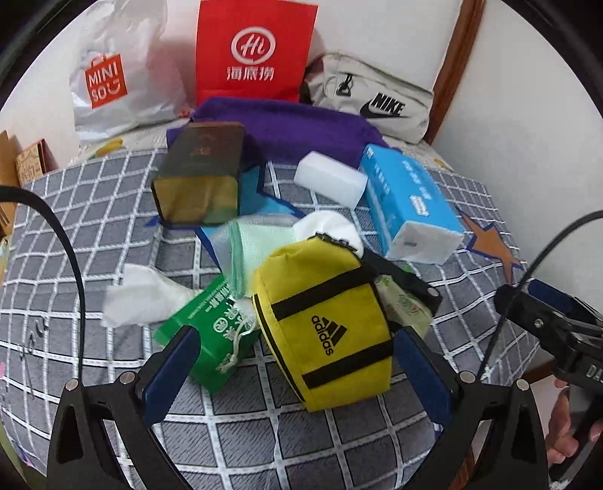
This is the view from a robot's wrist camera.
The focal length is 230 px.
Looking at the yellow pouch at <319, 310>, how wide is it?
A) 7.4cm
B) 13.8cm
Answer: A)
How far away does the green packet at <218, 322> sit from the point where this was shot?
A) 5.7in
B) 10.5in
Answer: A)
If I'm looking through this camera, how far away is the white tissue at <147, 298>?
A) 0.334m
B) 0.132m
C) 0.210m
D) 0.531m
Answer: B)
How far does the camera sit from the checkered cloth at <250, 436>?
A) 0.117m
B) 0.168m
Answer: A)
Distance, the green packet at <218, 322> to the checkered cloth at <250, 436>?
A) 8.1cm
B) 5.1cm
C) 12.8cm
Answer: A)
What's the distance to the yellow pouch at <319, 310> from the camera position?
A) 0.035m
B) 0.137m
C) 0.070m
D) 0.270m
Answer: B)
